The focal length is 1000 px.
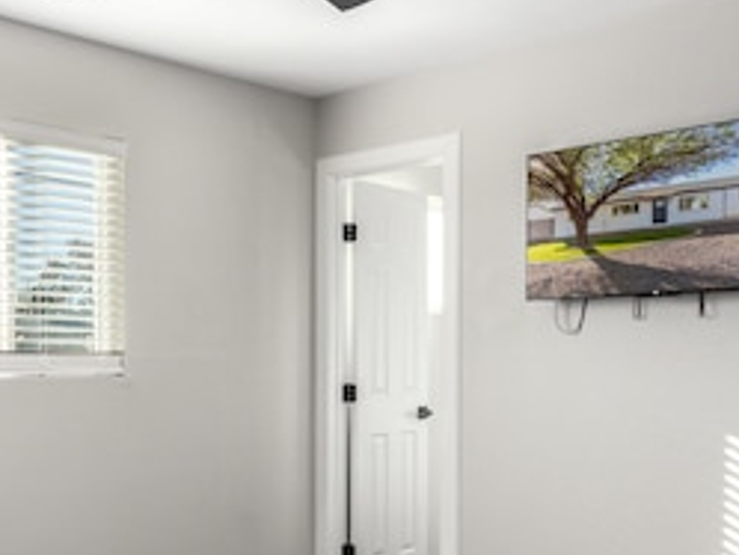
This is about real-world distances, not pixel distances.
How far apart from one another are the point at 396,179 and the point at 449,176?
1.23 metres

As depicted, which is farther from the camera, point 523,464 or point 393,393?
point 393,393

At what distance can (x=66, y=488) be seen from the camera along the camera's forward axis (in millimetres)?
3586

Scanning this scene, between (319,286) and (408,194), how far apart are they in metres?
0.84

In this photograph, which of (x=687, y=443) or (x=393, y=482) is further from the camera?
(x=393, y=482)

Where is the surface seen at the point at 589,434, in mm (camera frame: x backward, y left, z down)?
(-3954, -799, 598)

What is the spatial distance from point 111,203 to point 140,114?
1.31 feet

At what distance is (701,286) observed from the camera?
3617 mm

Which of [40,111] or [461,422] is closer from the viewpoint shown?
[40,111]

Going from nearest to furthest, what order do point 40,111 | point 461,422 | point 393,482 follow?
1. point 40,111
2. point 461,422
3. point 393,482

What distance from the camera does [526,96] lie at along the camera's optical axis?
4.16 meters

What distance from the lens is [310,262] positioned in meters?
4.77

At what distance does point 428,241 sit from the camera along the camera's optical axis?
565cm

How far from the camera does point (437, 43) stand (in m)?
4.08

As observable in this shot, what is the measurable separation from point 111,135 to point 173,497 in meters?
1.49

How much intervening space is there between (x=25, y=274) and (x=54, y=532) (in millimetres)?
972

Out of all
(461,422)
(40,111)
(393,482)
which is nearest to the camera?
(40,111)

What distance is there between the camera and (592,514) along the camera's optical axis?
12.9 ft

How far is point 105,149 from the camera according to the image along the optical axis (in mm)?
3829

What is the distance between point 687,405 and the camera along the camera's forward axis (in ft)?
12.3

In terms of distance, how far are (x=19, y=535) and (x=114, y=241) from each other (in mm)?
1197

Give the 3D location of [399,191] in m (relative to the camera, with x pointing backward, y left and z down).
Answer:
(-5.25, -0.13, -0.43)

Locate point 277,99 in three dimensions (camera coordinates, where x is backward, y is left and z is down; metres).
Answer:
(-4.63, 0.44, -0.81)
